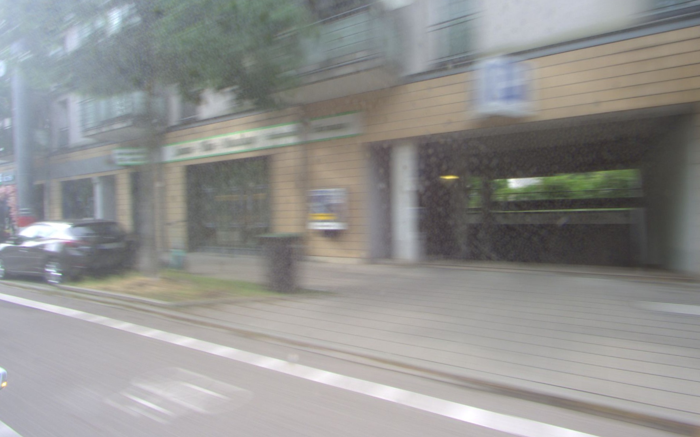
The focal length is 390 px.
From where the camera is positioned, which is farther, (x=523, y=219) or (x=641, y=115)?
(x=523, y=219)

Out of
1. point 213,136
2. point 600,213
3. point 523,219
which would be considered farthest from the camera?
point 523,219

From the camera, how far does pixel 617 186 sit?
2060cm

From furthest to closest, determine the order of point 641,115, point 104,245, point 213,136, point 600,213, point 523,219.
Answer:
1. point 523,219
2. point 600,213
3. point 213,136
4. point 104,245
5. point 641,115

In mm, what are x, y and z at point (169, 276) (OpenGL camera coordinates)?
(-3805, -1184, -8193)

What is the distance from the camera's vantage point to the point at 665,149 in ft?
34.6

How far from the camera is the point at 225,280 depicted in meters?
8.08

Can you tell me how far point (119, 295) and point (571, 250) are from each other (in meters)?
25.1

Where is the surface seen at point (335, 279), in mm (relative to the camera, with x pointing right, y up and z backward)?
(-309, -1233, -8176)

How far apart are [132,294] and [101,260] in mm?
2526

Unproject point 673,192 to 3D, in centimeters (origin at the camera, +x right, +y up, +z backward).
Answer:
(802, 63, -961)

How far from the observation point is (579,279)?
744cm

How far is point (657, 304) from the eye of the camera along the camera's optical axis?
18.3ft

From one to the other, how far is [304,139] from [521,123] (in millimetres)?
5525

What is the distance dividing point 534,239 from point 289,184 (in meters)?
20.8

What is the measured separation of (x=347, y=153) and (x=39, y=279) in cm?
811

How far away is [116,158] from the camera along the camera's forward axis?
14.4 meters

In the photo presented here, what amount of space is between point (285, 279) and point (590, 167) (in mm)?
16834

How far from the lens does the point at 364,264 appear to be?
9816 mm

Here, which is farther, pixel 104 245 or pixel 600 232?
pixel 600 232

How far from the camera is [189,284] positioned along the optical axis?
7544mm

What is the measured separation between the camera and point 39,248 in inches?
358
